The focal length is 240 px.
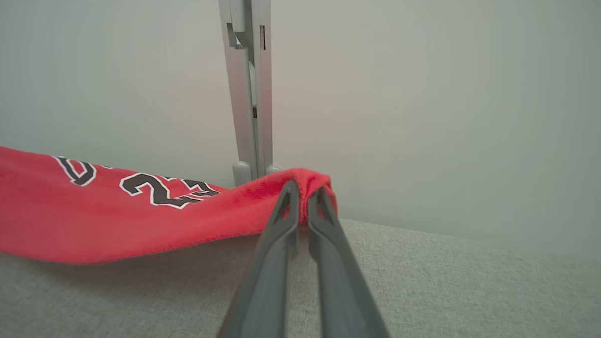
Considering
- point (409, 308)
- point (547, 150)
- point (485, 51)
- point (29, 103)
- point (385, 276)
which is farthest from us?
point (29, 103)

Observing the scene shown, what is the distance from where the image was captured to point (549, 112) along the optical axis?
38.0 cm

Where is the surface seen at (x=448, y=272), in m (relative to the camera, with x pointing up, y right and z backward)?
(-0.086, 0.123, -0.204)

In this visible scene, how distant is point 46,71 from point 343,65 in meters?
0.613

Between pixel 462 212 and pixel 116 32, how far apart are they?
746 mm

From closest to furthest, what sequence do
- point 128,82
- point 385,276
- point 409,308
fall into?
1. point 409,308
2. point 385,276
3. point 128,82

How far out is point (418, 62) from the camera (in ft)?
1.227

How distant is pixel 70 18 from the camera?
415mm

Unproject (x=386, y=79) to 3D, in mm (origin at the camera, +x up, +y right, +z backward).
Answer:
(143, 138, -395)

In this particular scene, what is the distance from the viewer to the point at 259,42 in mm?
398

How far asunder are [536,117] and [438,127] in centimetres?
14.6

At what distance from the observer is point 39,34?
0.439 m

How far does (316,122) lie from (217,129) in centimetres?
20.0

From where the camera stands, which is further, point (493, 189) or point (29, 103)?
point (29, 103)

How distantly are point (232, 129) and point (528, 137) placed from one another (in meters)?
0.524

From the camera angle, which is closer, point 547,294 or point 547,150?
point 547,294

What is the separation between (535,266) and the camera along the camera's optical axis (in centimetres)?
21.9

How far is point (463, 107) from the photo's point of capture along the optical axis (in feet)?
1.305

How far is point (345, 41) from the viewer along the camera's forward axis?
0.376m

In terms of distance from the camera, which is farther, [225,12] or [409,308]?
[225,12]

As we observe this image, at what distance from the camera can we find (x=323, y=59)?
395 millimetres

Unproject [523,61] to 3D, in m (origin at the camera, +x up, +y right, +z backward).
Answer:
(0.157, 0.325, -0.350)

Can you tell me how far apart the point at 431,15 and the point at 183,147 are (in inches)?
19.99
